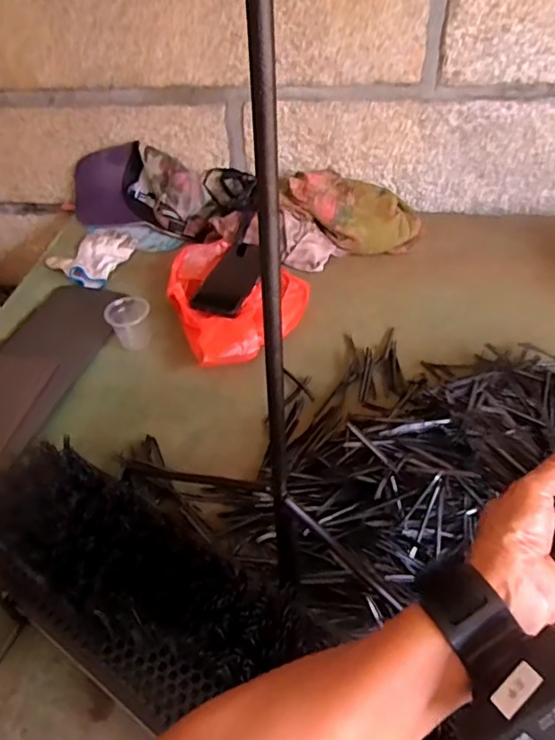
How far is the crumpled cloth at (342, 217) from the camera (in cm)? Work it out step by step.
Edge pixels: (280, 183), (420, 232)
True span ≈ 26.6 cm
Apparent span = √((420 - 280)² + (232 - 183)²) = 148 px
Focal length ≈ 560 px
Depth = focal length · true span / apparent span = 560 · 26.6 / 148 = 100.6 cm
